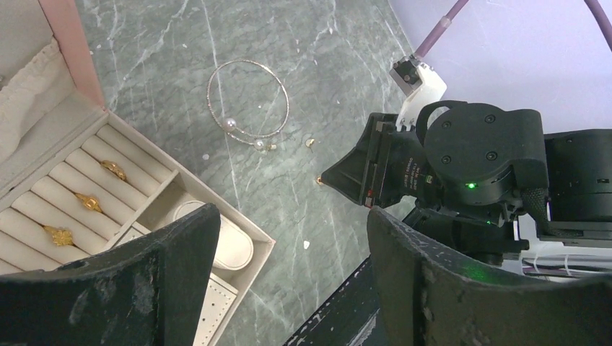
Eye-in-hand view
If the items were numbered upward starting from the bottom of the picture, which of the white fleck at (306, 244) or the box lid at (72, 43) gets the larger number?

the box lid

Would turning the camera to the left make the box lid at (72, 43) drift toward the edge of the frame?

no

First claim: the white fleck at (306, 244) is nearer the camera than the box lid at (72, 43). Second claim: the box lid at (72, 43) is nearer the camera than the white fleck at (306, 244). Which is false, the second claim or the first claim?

the first claim

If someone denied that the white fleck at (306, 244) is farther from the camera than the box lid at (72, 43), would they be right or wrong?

wrong

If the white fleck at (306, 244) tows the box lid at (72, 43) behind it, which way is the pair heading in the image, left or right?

right

